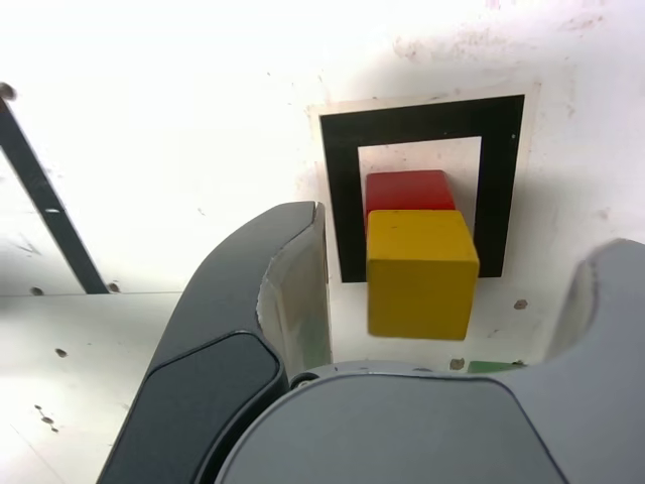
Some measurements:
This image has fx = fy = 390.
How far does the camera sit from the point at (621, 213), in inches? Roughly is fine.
8 in
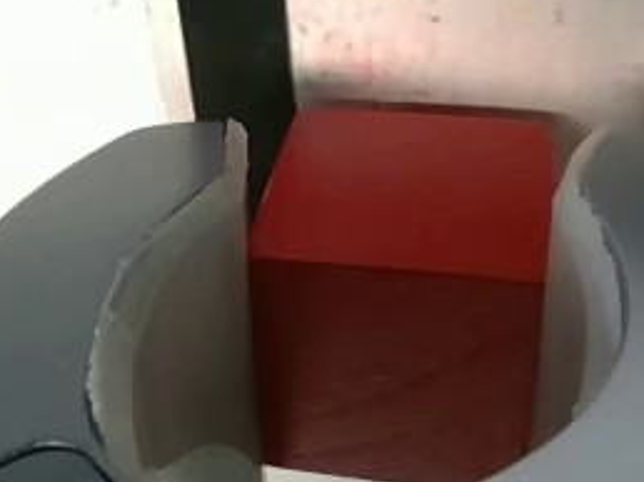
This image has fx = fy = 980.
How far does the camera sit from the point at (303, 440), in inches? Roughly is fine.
5 in
